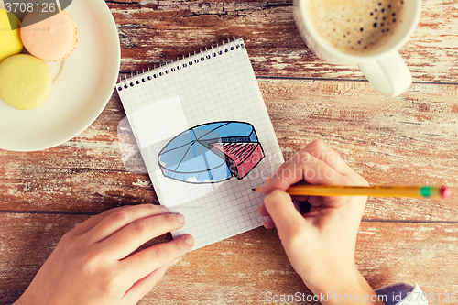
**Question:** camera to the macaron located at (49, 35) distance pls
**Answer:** 28.8 cm

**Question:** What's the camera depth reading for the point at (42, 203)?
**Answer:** 33.4 cm

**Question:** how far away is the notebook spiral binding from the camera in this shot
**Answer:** 32.3 cm

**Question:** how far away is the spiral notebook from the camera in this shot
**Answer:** 32.7 cm

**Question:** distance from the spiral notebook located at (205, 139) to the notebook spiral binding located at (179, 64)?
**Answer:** 6.8 cm

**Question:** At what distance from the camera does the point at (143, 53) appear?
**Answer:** 32.5 cm

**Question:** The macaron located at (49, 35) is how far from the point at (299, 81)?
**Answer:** 20.3 cm

